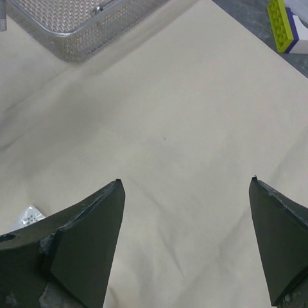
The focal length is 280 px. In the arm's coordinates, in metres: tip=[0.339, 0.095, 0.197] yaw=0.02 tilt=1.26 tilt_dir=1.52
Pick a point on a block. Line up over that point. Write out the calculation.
Block: at (291, 26)
Where the gripper would land: (155, 225)
Gap right in the image ~ 0.193 m
Gap up in the image ~ 0.300 m
Image right, in the arm's axes = (cos(yaw), sin(yaw)) = (cos(0.02), sin(0.02)) = (1.000, 0.020)
Image up, in the arm's axes = (-sin(yaw), cos(yaw)) = (-0.020, 1.000)
Move = gap right * image right + gap up * image up = 0.193 * (1.000, 0.020) + 0.300 * (-0.020, 1.000) = (0.187, 0.304) m
Goal = tip + move = (0.339, 0.095) + (0.187, 0.304) = (0.526, 0.399) m
Length of the move = sqrt(0.187**2 + 0.304**2) = 0.357 m
Already lined up (within 0.02 m)? 0.357 >= 0.02, so no
